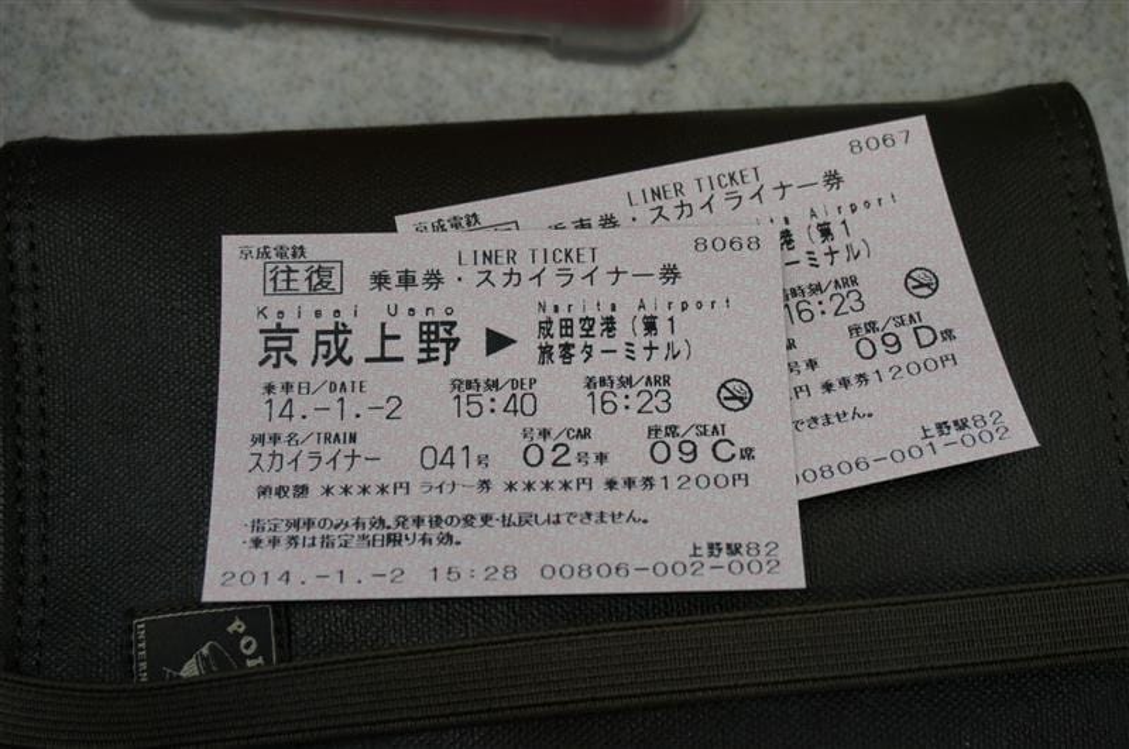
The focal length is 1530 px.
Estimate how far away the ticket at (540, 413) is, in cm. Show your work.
Edges: (215, 421), (791, 410)
True span ≈ 8.4 cm
Apparent span = √((791 - 215)² + (421 - 410)²) = 576 px
Depth = focal length × true span / apparent span = 1530 × 8.4 / 576 = 22.3 cm
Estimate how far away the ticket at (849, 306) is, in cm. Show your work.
Edges: (397, 228), (929, 126)
True span ≈ 8.1 cm
Apparent span = √((929 - 397)² + (228 - 126)²) = 542 px
Depth = focal length × true span / apparent span = 1530 × 8.1 / 542 = 22.9 cm
